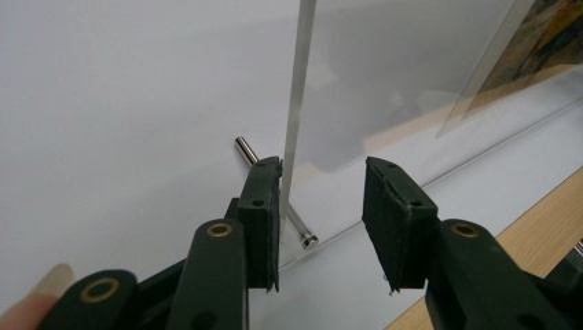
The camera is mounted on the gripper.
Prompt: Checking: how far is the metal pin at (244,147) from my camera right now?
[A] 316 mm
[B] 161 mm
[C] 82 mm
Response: B

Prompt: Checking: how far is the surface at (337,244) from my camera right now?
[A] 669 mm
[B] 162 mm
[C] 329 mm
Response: B

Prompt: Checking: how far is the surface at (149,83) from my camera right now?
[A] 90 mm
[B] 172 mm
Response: B

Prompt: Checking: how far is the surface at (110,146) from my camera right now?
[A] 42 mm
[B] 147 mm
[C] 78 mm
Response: B

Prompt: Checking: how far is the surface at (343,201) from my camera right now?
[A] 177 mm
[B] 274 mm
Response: A

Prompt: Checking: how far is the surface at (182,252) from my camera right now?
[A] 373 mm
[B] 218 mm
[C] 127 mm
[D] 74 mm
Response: C

